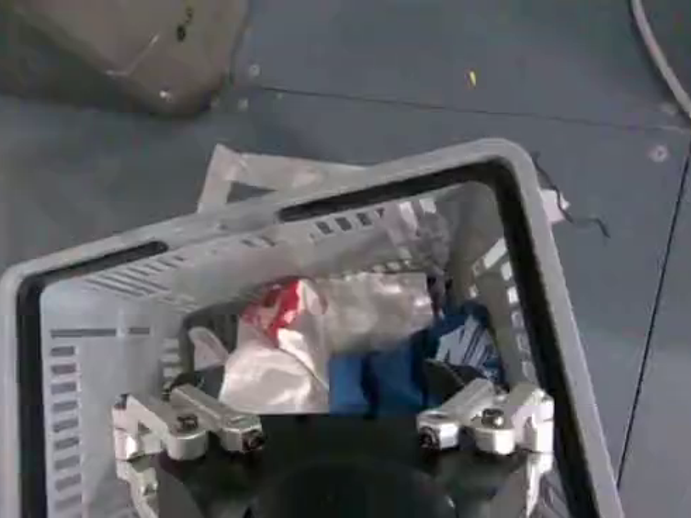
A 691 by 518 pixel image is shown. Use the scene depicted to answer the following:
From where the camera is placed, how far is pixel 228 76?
566 mm

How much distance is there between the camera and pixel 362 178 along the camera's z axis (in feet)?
0.921

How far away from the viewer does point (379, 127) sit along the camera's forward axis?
0.509 metres

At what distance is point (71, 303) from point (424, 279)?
0.949ft

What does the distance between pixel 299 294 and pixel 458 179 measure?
0.581 ft

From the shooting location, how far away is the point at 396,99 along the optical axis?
1.670 feet

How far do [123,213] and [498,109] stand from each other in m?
0.450

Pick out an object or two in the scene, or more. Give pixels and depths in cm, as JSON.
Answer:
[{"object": "grey slotted plastic basket", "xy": [75, 304], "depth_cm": 35.3}]

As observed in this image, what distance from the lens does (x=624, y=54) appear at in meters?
0.460

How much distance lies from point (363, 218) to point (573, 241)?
23.4 centimetres

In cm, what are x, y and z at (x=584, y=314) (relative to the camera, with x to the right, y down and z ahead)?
(21.0, 4.9, 42.6)

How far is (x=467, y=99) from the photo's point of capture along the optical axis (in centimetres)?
48.9

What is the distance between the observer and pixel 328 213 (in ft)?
0.981

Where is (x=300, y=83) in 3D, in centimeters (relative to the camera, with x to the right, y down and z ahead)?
(-5.4, -20.4, 54.1)

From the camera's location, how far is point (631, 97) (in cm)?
45.1
